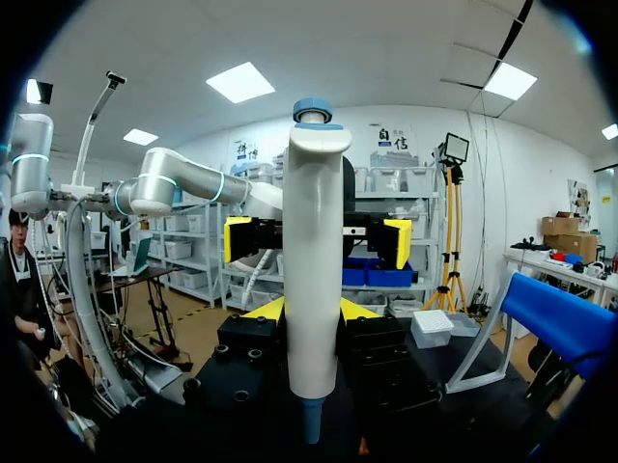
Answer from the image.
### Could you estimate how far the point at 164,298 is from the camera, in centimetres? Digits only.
225.1

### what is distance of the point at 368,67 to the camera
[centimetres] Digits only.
150.8

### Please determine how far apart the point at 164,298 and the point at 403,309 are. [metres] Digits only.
3.094

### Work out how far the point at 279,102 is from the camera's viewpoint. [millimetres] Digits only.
2247

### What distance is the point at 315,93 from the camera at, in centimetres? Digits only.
205.6

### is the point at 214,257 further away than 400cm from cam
no

